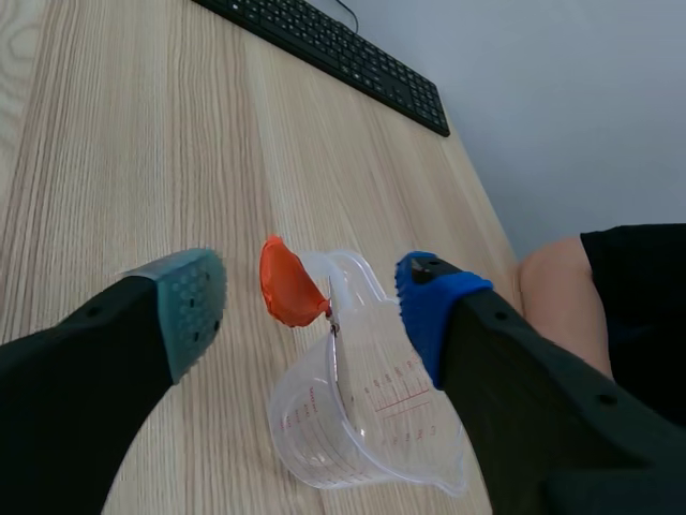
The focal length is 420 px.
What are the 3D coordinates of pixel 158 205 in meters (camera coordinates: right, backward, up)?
(-0.126, -0.276, 0.033)

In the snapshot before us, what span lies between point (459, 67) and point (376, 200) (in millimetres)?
415

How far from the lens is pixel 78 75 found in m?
0.289

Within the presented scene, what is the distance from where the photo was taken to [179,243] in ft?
0.888

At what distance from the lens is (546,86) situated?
68.7cm

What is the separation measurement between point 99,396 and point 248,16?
0.471 metres

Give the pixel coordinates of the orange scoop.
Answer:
[287,283]

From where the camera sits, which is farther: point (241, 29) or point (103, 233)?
point (241, 29)

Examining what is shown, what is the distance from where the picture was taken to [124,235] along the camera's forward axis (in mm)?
250

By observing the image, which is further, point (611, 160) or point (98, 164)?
point (611, 160)

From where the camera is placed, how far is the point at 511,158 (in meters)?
0.768

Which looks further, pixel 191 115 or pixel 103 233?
pixel 191 115

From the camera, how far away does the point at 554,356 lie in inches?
3.15

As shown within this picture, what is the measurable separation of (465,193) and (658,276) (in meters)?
0.250

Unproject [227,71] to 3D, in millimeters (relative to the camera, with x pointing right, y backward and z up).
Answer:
(-116, -398, 175)

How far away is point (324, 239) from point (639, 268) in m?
0.371

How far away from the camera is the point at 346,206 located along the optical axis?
0.405 m

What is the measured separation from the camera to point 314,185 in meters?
0.390
